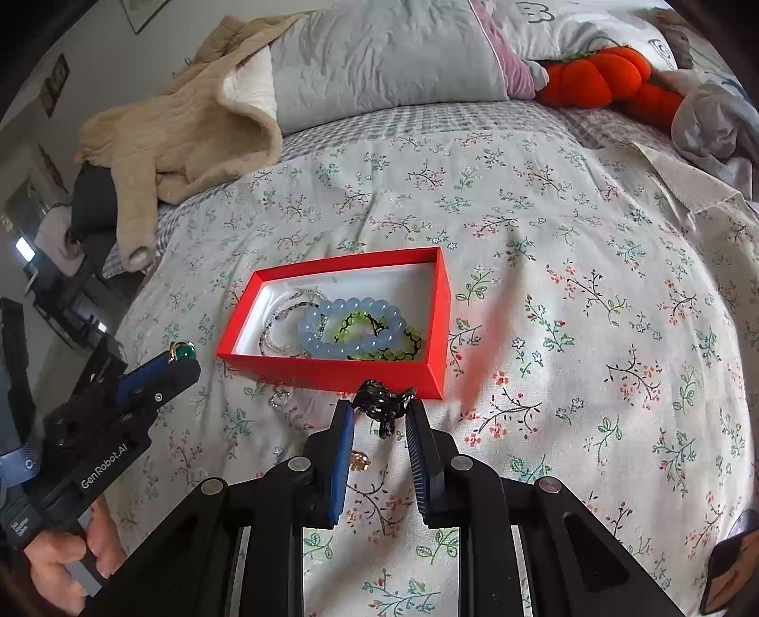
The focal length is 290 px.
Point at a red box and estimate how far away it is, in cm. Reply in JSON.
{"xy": [341, 376], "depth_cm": 19.3}
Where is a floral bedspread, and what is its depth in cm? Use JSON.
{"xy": [623, 384], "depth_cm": 15.9}
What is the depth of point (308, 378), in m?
0.214
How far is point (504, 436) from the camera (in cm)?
17.6
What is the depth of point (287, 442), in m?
0.221
